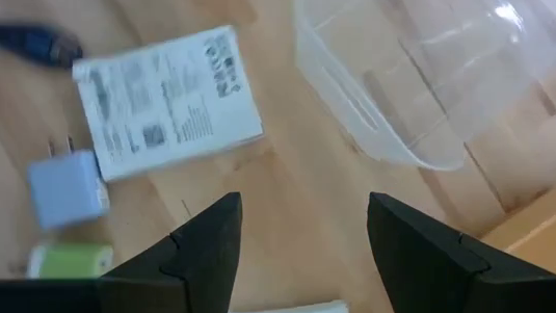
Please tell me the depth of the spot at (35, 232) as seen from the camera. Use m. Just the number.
0.240
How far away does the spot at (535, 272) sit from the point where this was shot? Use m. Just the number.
0.060
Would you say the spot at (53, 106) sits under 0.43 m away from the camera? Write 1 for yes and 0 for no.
1
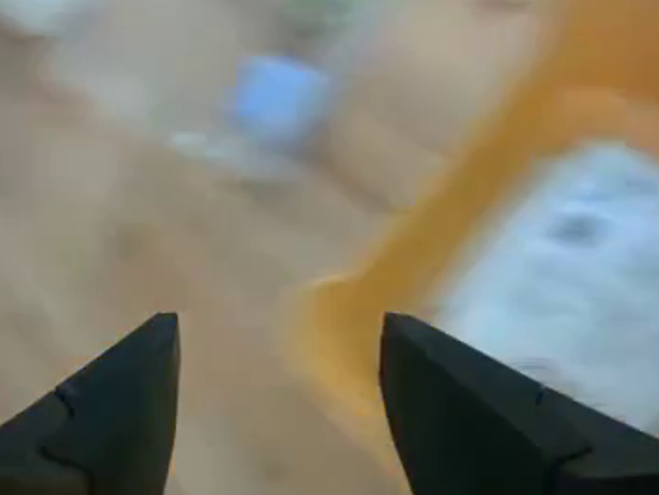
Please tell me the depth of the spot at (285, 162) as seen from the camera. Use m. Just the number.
0.328
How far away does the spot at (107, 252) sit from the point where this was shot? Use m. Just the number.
0.340
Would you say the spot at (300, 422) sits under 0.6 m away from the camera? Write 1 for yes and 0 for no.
1
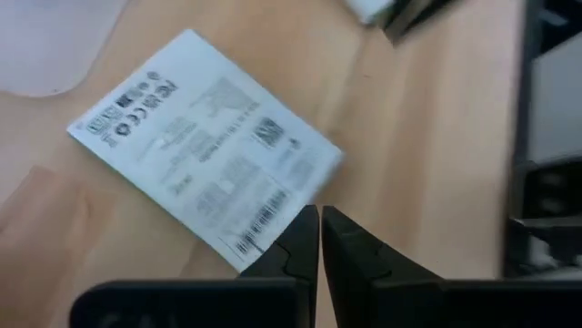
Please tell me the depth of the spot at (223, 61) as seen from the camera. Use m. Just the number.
0.161
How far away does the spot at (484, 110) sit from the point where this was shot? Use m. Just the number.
0.244
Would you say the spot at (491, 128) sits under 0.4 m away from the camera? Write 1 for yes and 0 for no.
1
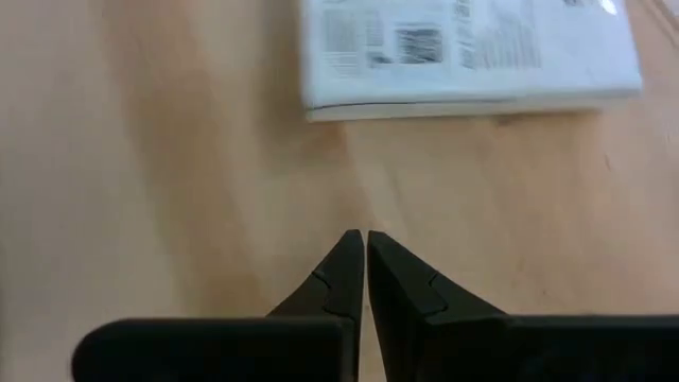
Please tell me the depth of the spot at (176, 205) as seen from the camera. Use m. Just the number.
0.128
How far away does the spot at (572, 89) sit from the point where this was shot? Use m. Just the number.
0.113
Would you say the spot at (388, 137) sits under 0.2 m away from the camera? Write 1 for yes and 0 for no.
1
